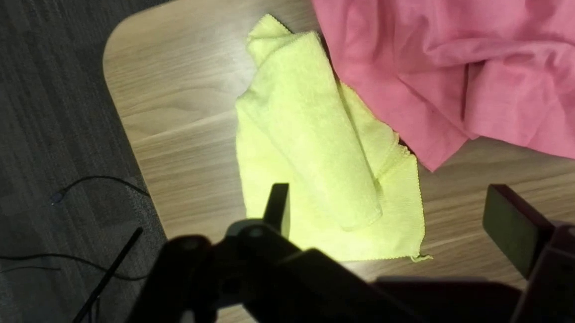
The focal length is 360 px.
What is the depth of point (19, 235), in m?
1.158
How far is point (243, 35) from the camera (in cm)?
31.9
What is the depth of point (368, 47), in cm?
29.8
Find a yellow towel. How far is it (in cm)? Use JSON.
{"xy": [315, 144], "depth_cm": 28.5}
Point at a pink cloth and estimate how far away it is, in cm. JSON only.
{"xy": [467, 43], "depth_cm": 27.3}
